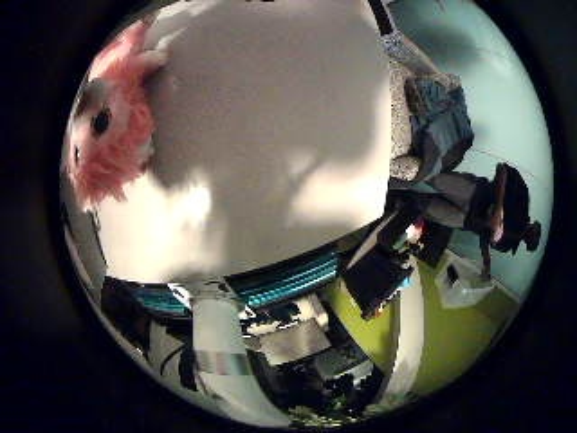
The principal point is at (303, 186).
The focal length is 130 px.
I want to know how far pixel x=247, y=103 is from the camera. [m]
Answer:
0.105
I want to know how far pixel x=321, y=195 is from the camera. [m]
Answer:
0.167
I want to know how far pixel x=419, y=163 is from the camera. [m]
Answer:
0.622
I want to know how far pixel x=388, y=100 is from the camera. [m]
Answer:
0.172
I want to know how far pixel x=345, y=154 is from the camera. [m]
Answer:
0.165
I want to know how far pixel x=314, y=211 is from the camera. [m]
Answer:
0.170
